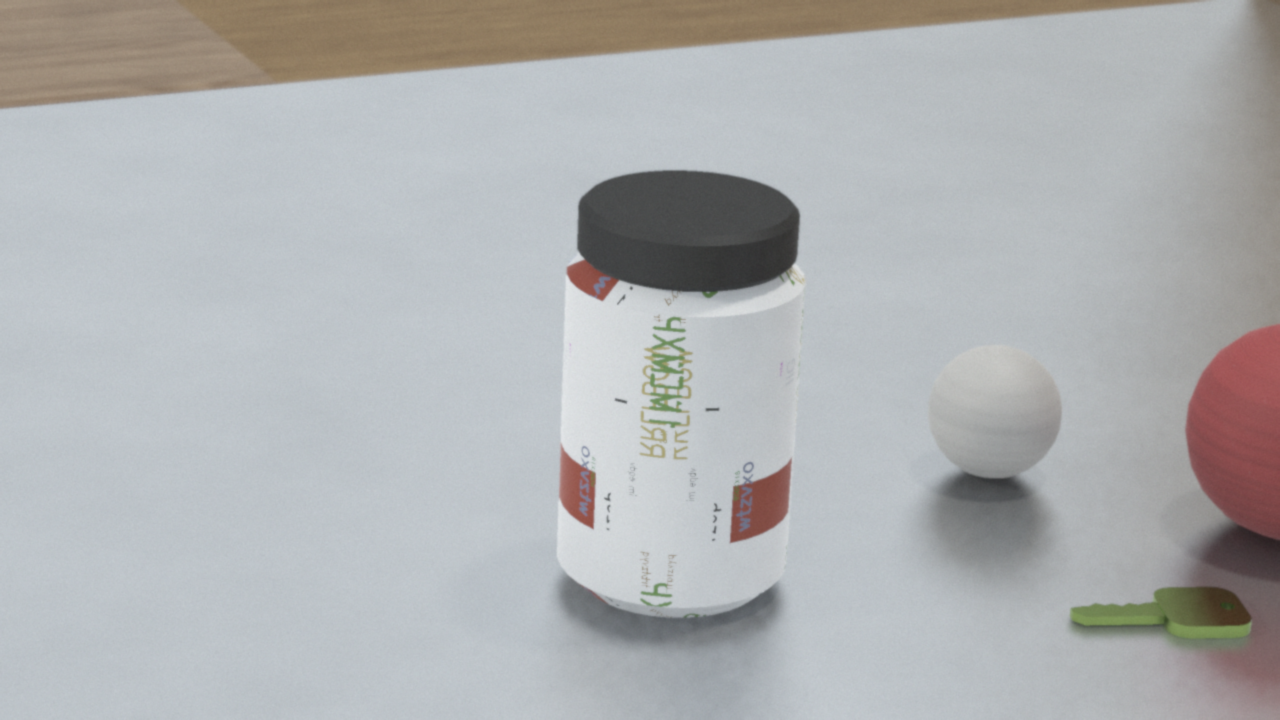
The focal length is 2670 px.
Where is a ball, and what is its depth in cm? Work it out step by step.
Location: (994, 411)
Opposite edges: (928, 411), (1061, 411)
Span in the image = 1061 − 928 = 133 px
Physical span ≈ 3.9 cm
Depth = focal length × physical span ÷ span in the image = 2670 × 3.9 ÷ 133 = 78.3 cm
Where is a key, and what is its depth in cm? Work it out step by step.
Location: (1177, 613)
Opposite edges: (1070, 612), (1248, 612)
Span in the image = 1248 − 1070 = 178 px
Physical span ≈ 4.8 cm
Depth = focal length × physical span ÷ span in the image = 2670 × 4.8 ÷ 178 = 72.0 cm
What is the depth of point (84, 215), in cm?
99.1
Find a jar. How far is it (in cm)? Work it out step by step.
Location: (680, 391)
Opposite edges: (674, 617), (689, 170)
Span in the image = √((689 − 674)² + (617 − 170)²) = 447 px
Physical span ≈ 11.8 cm
Depth = focal length × physical span ÷ span in the image = 2670 × 11.8 ÷ 447 = 70.5 cm
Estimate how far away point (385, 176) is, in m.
1.049
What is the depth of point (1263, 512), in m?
0.749
